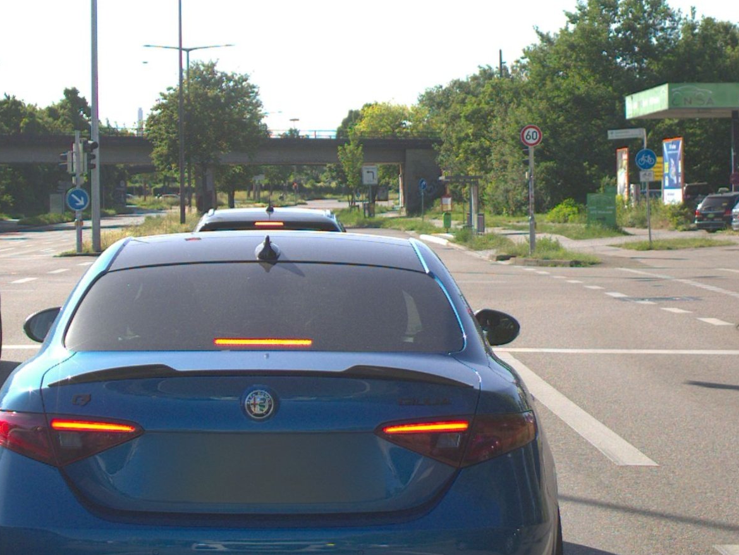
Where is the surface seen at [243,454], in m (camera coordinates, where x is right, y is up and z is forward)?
(-0.36, -0.50, 6.15)

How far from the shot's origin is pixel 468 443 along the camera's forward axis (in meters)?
6.25

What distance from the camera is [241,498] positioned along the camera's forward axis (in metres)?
6.16

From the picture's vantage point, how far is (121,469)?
616 cm

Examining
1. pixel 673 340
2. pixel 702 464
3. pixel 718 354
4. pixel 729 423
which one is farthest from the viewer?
pixel 673 340

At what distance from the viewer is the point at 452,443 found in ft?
20.4

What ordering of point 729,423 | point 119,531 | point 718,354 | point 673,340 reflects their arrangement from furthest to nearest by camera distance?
point 673,340 > point 718,354 > point 729,423 > point 119,531

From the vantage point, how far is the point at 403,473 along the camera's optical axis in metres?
6.17

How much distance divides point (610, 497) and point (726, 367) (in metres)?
9.56

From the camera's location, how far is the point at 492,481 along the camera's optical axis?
6.21m

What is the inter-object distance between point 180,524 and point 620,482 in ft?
20.6

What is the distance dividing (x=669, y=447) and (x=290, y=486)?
8.05m

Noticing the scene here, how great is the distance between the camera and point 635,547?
9774 mm

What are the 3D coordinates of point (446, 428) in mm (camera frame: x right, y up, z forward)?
(220, -425, 6186)

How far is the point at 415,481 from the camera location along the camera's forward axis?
620cm

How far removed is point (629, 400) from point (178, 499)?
37.7ft

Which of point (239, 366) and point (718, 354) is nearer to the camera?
point (239, 366)

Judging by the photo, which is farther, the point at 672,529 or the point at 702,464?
the point at 702,464

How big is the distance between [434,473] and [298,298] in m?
0.91

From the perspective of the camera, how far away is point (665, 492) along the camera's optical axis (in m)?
11.7

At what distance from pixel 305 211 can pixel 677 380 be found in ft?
12.8

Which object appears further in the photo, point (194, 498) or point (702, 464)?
point (702, 464)

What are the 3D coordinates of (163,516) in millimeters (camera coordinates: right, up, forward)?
(-583, -672, 6135)
